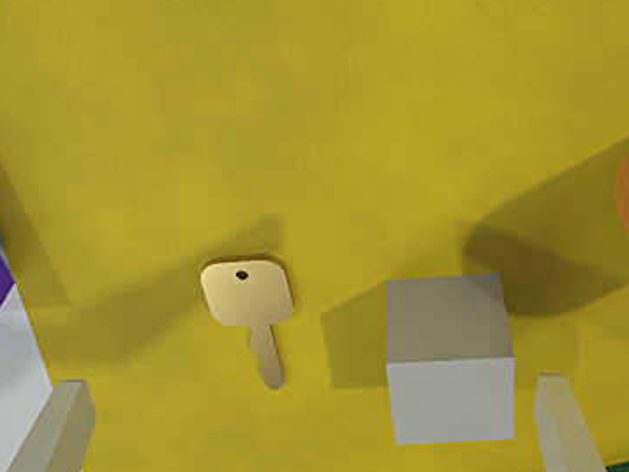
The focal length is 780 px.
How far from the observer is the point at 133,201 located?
24.4 centimetres

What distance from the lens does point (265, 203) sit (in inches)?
9.46

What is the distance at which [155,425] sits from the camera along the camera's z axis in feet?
1.015

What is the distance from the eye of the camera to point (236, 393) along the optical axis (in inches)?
11.61

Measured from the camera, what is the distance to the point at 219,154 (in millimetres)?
231

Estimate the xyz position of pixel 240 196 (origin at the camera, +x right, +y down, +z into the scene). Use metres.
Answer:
(-0.022, -0.012, 0.239)

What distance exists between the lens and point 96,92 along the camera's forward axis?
0.221 metres

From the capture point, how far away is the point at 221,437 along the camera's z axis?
31.1 cm

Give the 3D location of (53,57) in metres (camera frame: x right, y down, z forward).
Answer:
(-0.070, -0.049, 0.216)

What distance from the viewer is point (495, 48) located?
203mm

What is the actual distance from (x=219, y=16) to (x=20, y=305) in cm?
13.1
